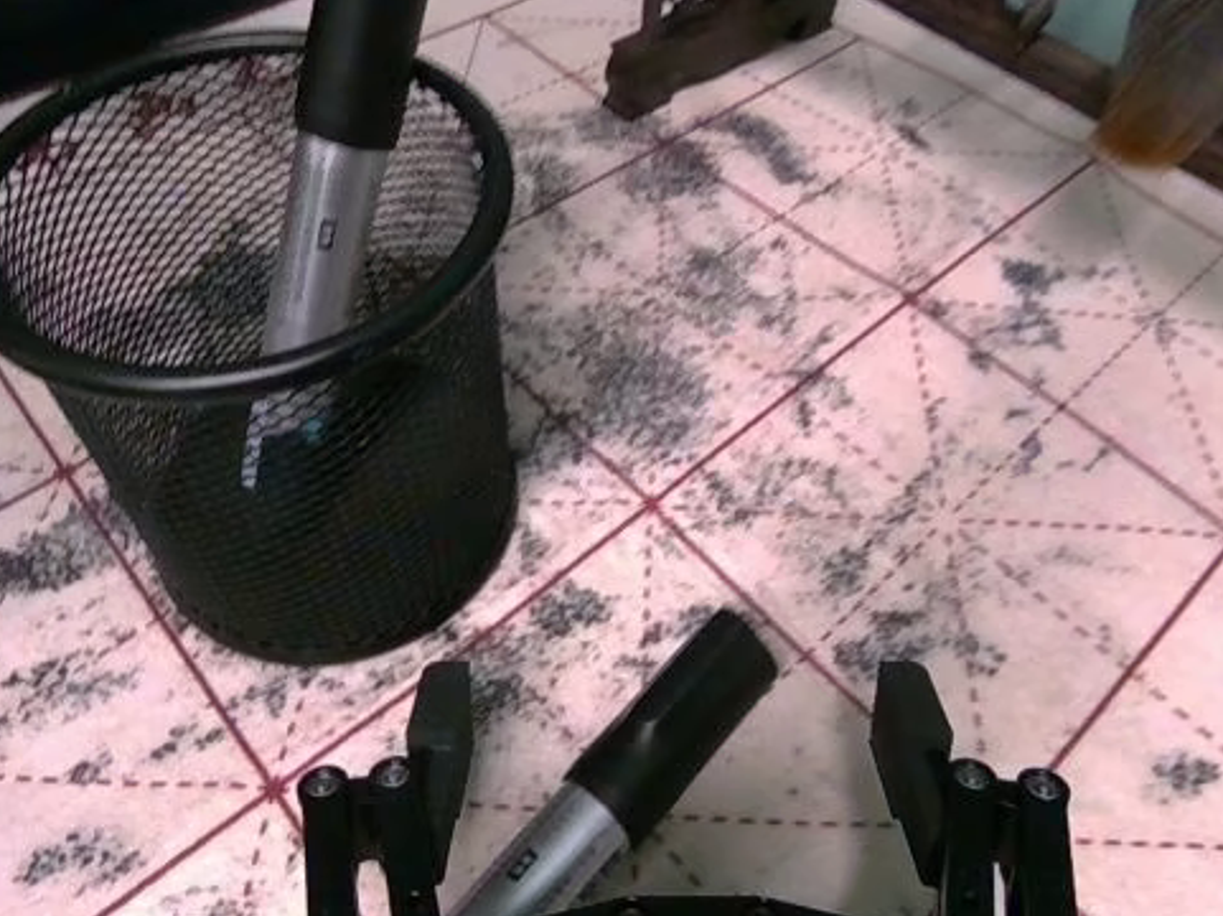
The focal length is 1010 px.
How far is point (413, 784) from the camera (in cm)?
13.7
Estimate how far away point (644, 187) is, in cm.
31.3
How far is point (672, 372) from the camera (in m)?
0.264
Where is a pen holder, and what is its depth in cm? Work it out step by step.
Pixel: (110, 230)
Opposite edges: (120, 66), (488, 572)
Size in pixels = sqrt((488 - 120)**2 + (572 - 66)**2) = 626 px
Actual size ~ 12.5 cm
Depth = focal length * actual size / size in pixels = 1010 * 12.5 / 626 = 20.2 cm
